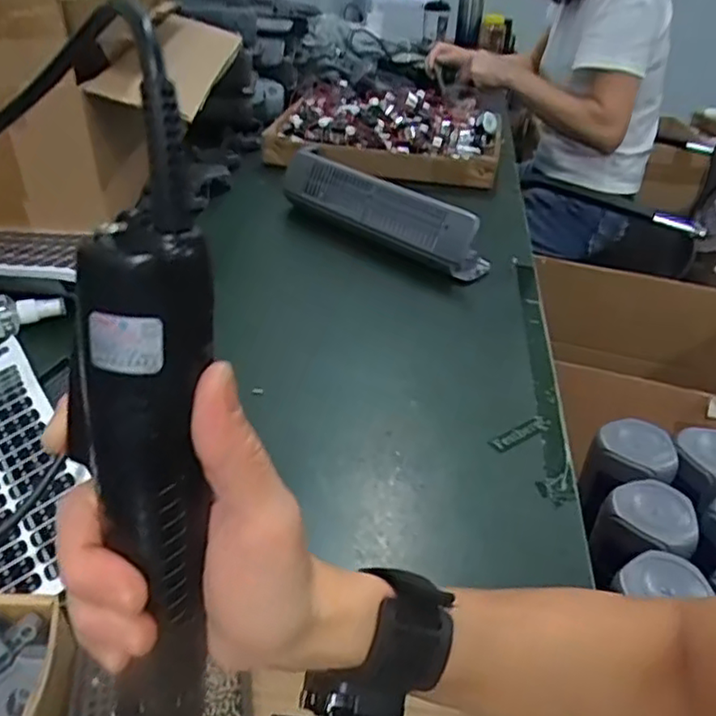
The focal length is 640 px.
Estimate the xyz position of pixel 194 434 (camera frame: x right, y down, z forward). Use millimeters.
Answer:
(-51, 24, 198)

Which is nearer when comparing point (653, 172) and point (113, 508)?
point (113, 508)

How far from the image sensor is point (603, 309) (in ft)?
3.986

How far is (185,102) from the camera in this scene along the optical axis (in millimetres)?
1077

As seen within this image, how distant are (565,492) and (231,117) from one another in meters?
0.831

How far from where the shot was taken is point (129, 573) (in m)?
0.209

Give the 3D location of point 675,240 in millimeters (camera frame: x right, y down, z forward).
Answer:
(733, -272, 1474)

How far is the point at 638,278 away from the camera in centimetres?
118.9

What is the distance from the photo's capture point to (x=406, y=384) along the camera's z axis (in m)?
0.590

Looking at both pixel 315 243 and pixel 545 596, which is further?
pixel 315 243

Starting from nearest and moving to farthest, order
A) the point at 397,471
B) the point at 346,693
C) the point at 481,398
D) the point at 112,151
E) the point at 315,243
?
the point at 346,693
the point at 397,471
the point at 481,398
the point at 112,151
the point at 315,243

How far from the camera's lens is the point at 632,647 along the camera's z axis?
29.3 cm

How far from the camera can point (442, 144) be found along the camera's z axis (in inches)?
39.52

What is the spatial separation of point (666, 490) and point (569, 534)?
0.688ft

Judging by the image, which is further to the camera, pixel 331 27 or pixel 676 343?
pixel 331 27

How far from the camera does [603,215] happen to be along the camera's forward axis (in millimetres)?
1350

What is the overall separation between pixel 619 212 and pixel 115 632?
1.361 metres

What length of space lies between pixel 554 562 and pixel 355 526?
13.7 centimetres

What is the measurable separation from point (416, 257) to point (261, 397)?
0.960ft

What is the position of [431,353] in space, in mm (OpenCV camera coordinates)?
(70, -4, 614)

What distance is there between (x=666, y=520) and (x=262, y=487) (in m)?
0.499

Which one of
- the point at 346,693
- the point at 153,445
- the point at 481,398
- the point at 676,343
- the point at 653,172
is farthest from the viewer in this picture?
the point at 653,172

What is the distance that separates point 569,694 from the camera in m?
0.290
